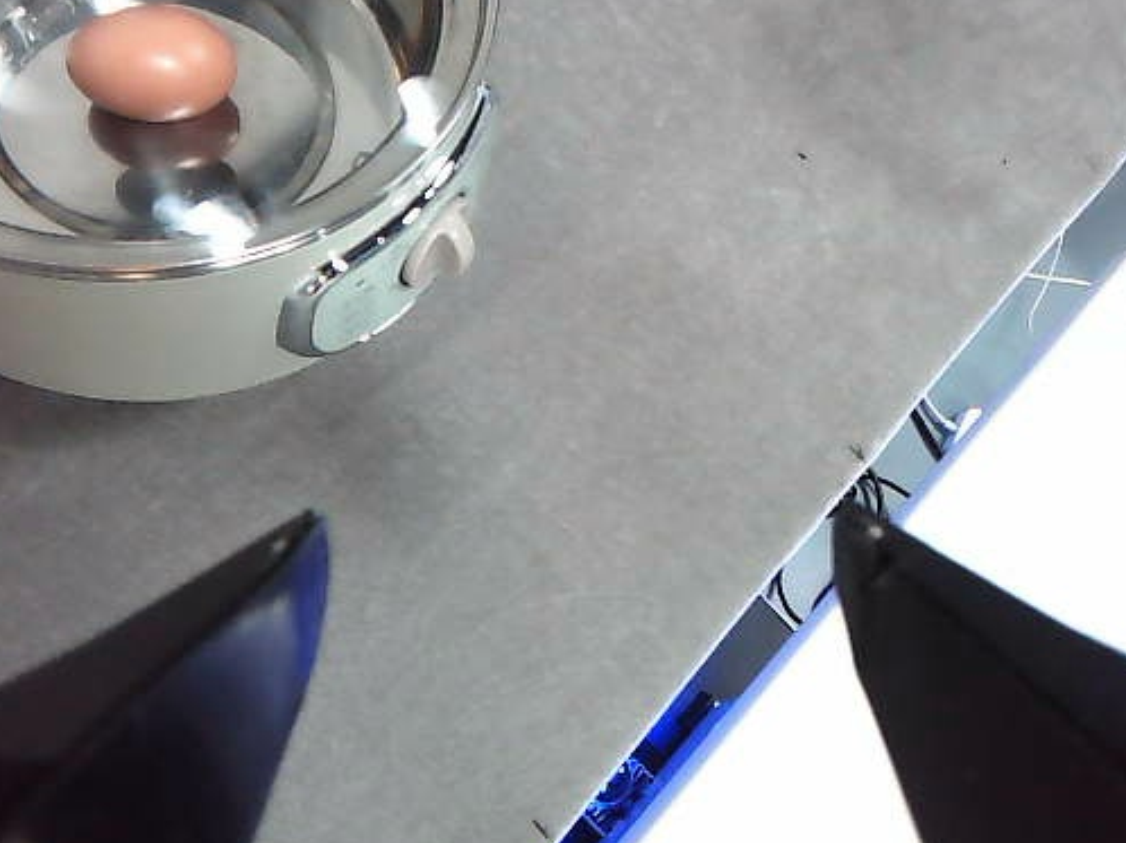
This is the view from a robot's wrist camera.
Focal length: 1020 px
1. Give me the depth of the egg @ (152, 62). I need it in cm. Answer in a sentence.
The estimated depth of the egg @ (152, 62) from the camera is 37.7 centimeters.
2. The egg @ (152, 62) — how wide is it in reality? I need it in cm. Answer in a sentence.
The width of the egg @ (152, 62) is 4.2 centimeters.
